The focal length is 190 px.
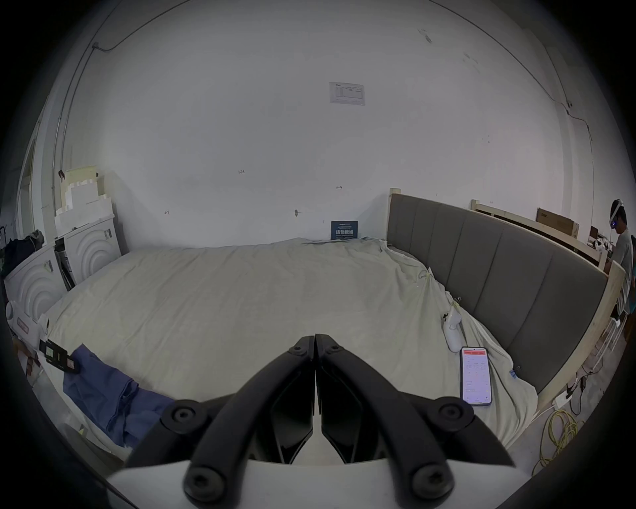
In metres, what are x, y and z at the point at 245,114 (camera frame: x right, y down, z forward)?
(-0.448, -0.865, 0.893)

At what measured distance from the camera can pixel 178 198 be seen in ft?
3.42

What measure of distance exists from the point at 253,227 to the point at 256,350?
907 millimetres

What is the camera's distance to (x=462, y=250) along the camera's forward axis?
481 mm

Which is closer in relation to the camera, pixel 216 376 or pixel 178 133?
pixel 216 376

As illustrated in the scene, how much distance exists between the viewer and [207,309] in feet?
1.71

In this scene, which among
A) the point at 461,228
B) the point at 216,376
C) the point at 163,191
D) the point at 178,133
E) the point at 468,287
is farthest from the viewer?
the point at 163,191

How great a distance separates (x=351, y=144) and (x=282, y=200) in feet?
1.82

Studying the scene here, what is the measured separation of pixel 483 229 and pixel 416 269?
332mm

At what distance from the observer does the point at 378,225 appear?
3.986ft

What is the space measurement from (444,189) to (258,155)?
4.277ft

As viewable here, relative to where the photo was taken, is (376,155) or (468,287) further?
(376,155)

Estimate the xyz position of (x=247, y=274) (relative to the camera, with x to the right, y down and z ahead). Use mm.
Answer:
(-294, 81, 743)

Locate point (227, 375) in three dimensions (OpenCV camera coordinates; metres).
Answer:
(-0.198, 0.262, 0.325)

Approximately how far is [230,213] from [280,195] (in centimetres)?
34.9

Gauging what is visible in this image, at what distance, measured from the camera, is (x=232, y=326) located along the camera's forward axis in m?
0.46

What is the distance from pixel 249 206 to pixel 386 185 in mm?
890

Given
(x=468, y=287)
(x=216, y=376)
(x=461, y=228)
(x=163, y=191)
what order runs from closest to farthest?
1. (x=216, y=376)
2. (x=468, y=287)
3. (x=461, y=228)
4. (x=163, y=191)

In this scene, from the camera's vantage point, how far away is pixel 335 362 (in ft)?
0.24

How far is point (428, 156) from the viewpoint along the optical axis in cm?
104.8

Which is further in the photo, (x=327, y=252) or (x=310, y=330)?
(x=327, y=252)

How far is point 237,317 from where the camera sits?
49.7 centimetres

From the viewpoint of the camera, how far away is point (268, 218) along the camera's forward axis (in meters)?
1.15
